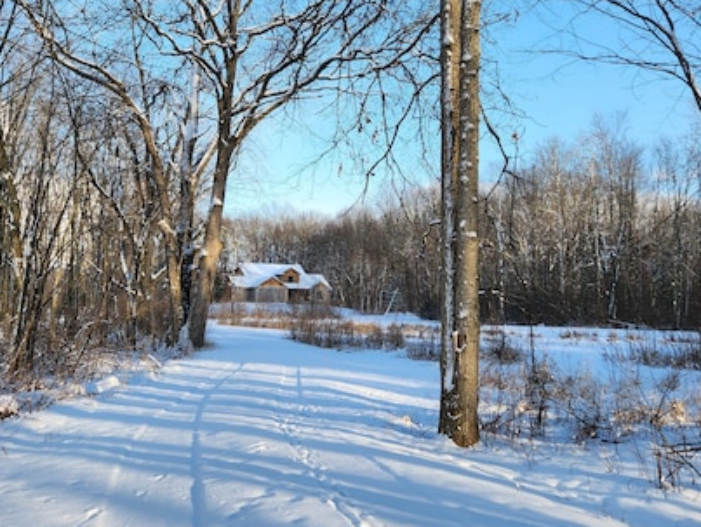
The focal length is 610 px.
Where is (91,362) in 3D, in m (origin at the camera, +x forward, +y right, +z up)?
(11.63, -5.00, -1.90)

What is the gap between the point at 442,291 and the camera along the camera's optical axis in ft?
20.9

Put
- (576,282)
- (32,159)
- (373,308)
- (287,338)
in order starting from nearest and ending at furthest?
(32,159), (287,338), (576,282), (373,308)

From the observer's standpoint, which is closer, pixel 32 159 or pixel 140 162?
pixel 32 159

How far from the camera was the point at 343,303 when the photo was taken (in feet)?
248

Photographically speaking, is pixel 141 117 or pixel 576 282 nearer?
pixel 141 117

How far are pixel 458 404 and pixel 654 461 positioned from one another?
169 cm

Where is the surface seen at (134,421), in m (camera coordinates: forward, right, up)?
(6.92, -2.46, -1.79)

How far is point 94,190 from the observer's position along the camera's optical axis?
17.5m

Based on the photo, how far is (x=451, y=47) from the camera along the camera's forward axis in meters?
6.31

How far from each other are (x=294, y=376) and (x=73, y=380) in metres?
4.16

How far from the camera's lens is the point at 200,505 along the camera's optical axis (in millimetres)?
3978

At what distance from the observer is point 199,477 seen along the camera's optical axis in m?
4.60

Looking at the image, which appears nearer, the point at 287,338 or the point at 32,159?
the point at 32,159

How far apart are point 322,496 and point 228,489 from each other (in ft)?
2.23

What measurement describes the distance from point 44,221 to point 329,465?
23.1 ft

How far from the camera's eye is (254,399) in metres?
8.74

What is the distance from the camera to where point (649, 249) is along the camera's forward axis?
33806 millimetres

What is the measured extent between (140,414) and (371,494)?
4182mm

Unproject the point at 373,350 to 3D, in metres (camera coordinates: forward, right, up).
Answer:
(22.55, 0.78, -3.12)

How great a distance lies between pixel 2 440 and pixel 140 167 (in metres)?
14.3

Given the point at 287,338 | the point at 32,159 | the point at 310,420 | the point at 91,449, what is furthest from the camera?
the point at 287,338

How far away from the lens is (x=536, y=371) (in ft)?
27.1
